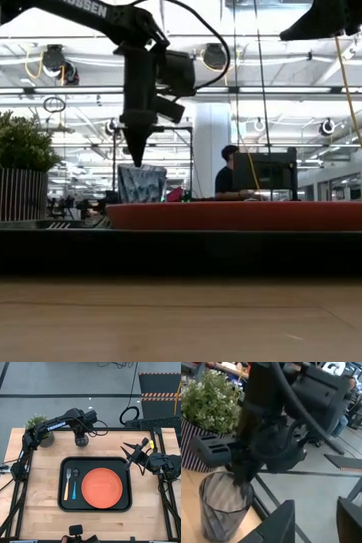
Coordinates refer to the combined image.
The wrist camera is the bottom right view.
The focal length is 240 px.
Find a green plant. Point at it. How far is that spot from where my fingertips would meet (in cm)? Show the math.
Where the fingertips would meet: at (315, 509), depth ≈ 10.9 cm
Green plant: at (205, 418), depth ≈ 51.8 cm
Ahead = object depth − fingertip depth = 51.8 − 10.9 = 40.9 cm
Right of the fingertips ≈ -20.0 cm
Down from the fingertips ≈ -12.9 cm
Total distance = √(ahead² + right² + down²) = √(40.9² + (-20.0)² + (-12.9)²) = 47.3 cm
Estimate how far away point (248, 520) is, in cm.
53.1
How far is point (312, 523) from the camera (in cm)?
233.7
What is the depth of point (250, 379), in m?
0.309
